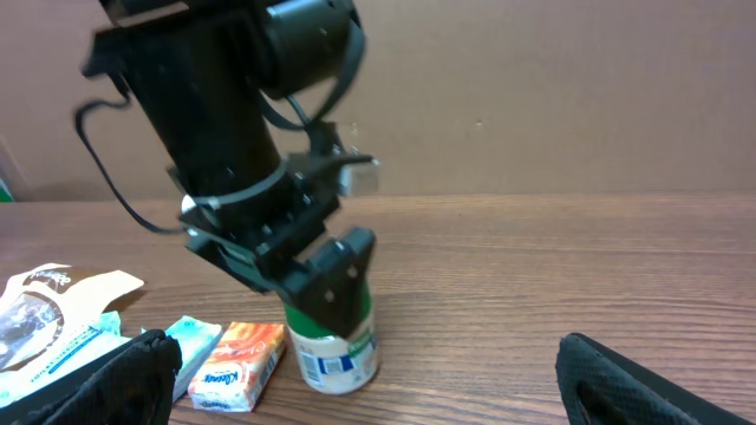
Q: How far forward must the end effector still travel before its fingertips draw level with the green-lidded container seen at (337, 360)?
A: 13.6 cm
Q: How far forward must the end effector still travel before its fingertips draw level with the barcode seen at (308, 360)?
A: 13.9 cm
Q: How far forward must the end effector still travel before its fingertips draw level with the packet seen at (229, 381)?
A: 13.7 cm
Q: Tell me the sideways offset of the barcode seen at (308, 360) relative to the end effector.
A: 4.9 cm left
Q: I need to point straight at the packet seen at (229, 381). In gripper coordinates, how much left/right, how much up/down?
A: 11.1 cm left, 16.7 cm down
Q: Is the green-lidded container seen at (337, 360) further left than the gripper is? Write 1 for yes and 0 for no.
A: 1
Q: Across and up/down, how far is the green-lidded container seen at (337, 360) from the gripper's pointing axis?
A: 2.8 cm left, 14.4 cm down
